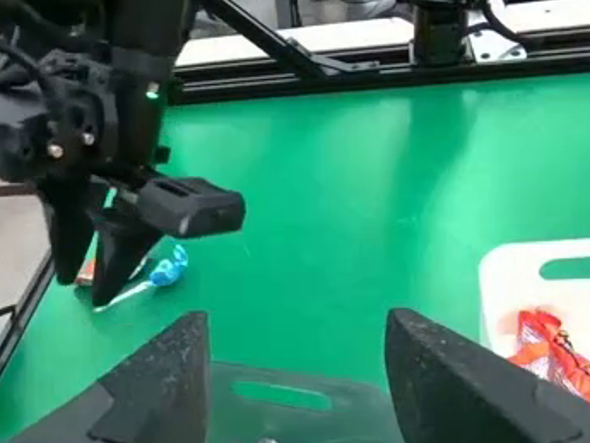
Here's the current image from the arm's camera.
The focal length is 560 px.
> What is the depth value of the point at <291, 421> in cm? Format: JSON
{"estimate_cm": 31.2}
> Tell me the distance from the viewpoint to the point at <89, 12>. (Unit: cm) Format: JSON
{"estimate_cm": 27.1}
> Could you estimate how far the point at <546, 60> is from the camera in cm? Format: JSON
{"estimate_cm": 61.8}
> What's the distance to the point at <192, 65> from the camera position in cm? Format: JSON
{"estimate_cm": 73.1}
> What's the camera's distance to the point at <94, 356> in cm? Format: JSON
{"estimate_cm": 41.1}
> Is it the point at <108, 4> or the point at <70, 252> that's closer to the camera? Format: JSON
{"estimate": "point at <108, 4>"}
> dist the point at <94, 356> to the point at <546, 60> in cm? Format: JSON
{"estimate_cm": 53.8}
